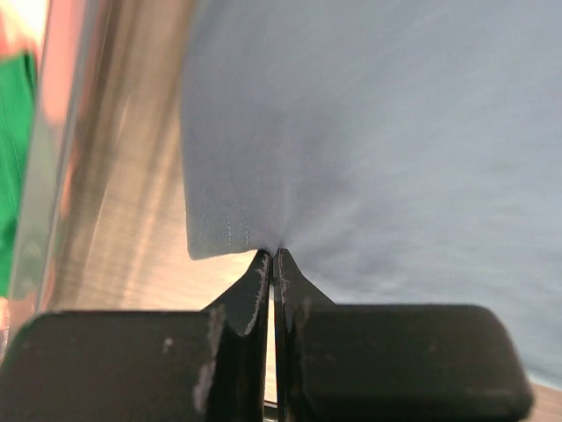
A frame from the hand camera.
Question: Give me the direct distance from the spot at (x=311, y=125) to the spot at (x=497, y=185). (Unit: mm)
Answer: around 125 millimetres

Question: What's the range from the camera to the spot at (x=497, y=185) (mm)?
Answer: around 216 millimetres

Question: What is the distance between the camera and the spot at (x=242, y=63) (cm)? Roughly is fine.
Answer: around 19 centimetres

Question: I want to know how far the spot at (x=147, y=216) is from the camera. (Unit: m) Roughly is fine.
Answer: around 0.22 metres

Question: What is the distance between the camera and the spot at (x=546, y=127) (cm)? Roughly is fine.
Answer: around 20 centimetres

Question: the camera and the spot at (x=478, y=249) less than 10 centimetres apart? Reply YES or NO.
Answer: NO

